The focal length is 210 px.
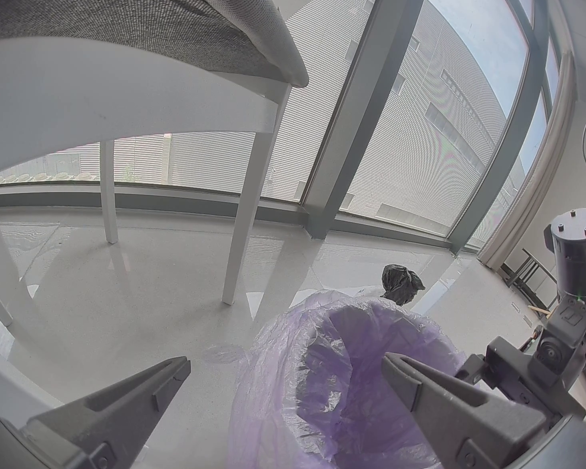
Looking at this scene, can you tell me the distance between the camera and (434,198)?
3.743ft

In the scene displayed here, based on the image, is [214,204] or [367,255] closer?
[214,204]

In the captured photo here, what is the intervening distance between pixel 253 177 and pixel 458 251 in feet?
5.852

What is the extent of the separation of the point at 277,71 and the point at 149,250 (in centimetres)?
49.3

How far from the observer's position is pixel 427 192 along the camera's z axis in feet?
3.565

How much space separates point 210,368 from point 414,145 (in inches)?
44.80

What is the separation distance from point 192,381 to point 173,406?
0.051 metres

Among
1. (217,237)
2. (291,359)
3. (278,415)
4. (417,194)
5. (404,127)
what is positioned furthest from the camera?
(417,194)

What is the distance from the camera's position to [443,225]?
133.5 centimetres

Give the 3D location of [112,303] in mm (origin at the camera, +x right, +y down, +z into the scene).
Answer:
(-354, 128, 305)

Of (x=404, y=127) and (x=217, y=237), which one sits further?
(x=404, y=127)

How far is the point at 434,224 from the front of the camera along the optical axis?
128.7cm

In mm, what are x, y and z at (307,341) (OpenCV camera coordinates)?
(12, 81, 146)

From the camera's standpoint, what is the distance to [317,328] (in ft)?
0.528

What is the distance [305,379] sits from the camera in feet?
0.402

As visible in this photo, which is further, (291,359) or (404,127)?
(404,127)

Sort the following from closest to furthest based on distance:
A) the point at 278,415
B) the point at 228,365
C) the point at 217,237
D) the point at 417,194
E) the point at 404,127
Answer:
1. the point at 278,415
2. the point at 228,365
3. the point at 217,237
4. the point at 404,127
5. the point at 417,194

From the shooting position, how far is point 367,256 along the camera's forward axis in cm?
81.0

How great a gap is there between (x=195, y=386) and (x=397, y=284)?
50.5 cm

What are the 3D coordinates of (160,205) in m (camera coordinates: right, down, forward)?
(-0.431, -0.103, 0.603)

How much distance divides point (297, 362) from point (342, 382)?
0.053 m

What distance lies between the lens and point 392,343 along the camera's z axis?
0.202m

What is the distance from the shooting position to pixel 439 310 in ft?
2.156
